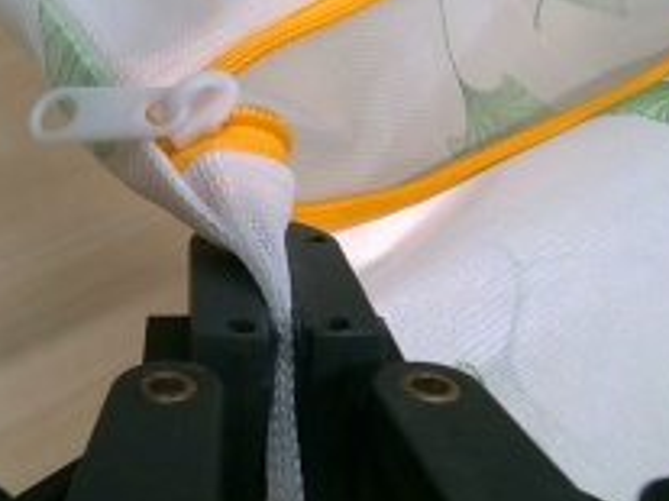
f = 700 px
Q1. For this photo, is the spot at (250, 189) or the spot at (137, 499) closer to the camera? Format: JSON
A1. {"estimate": "spot at (137, 499)"}

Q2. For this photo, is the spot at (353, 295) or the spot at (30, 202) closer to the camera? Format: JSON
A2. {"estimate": "spot at (353, 295)"}

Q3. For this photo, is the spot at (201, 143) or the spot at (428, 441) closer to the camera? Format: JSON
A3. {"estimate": "spot at (428, 441)"}

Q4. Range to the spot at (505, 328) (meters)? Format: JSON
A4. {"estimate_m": 0.172}

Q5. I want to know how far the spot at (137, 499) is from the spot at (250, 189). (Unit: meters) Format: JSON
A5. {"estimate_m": 0.063}

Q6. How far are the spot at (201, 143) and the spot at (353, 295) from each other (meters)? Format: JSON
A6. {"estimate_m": 0.038}

